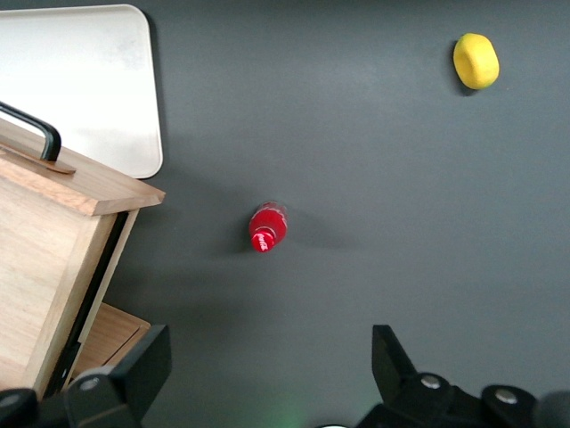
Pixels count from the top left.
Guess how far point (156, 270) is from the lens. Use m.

0.618 meters

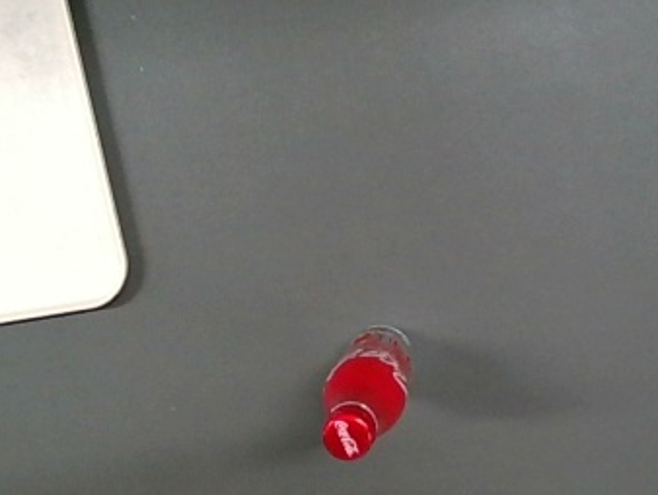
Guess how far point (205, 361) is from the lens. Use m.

0.608 meters

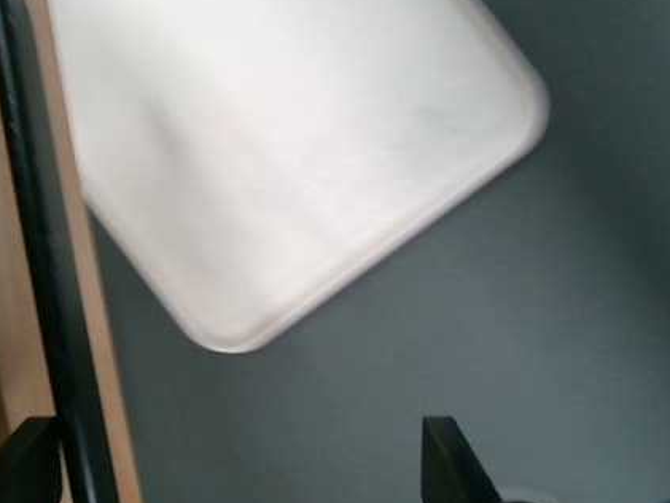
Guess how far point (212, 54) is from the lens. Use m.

0.394 meters

